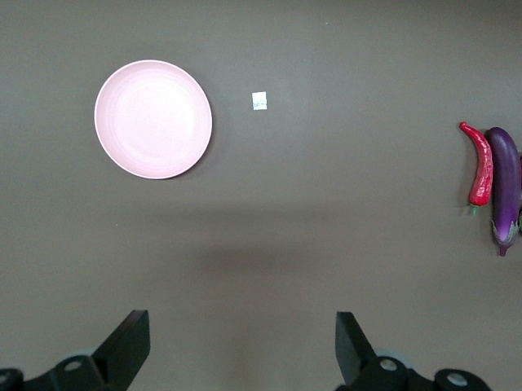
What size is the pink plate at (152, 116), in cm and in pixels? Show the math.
Physical size ≈ 20.0 cm
Edge pixels: (153, 60), (153, 178)
Apparent size = 178 - 60 = 118 px
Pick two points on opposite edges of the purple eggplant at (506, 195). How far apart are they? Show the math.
Physical size ≈ 21.8 cm
Edge pixels: (501, 129), (510, 245)
Apparent size = √((510 - 501)² + (245 - 129)²) = 116 px
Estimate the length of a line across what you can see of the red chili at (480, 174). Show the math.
Physical size ≈ 13.9 cm
Edge pixels: (474, 129), (484, 204)
Apparent size = √((484 - 474)² + (204 - 129)²) = 76 px
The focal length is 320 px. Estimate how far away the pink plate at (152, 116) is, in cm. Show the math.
Depth = focal length · physical size / apparent size = 320 · 20.0 / 118 = 54.2 cm
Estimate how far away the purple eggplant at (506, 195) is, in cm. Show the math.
Depth = focal length · physical size / apparent size = 320 · 21.8 / 116 = 60.1 cm
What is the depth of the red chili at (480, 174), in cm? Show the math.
Depth = focal length · physical size / apparent size = 320 · 13.9 / 76 = 58.5 cm
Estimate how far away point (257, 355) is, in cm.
63.4
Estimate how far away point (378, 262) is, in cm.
61.3
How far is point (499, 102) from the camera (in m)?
0.573
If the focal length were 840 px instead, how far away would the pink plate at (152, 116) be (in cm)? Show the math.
Depth = focal length · physical size / apparent size = 840 · 20.0 / 118 = 142.4 cm
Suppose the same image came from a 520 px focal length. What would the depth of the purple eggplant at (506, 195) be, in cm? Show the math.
Depth = focal length · physical size / apparent size = 520 · 21.8 / 116 = 97.7 cm
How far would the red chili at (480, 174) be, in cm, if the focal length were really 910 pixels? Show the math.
Depth = focal length · physical size / apparent size = 910 · 13.9 / 76 = 166.4 cm
